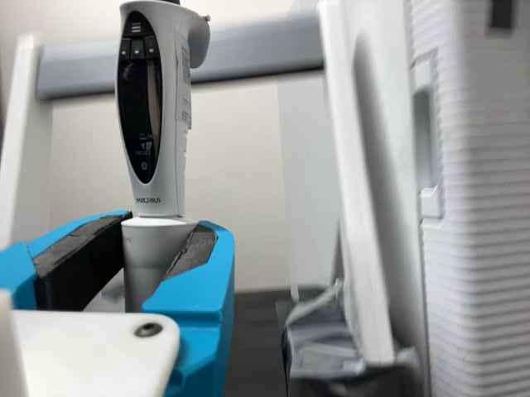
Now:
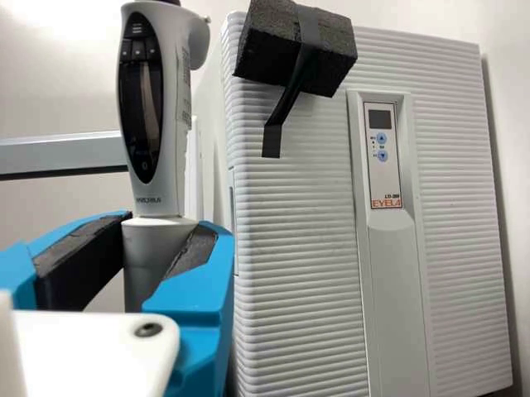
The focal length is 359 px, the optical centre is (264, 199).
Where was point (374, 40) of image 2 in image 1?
out of view
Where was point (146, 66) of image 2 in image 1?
moved
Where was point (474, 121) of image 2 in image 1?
out of view
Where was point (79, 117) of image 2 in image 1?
hidden
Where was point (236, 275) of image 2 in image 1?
[440, 214]
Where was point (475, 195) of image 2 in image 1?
out of view
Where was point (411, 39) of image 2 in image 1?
out of view
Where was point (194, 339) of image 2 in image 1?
on the gripper
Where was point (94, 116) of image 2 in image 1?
hidden
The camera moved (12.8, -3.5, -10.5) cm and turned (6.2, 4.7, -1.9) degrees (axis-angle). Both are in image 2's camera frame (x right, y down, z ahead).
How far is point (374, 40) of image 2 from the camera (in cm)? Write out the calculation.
Match in image 1: out of view, so can't triangulate
Depth by eye ≈ 42.2 cm
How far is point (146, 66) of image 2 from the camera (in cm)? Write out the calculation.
Match in image 1: it moved, so can't triangulate
Depth by eye ≈ 11.6 cm
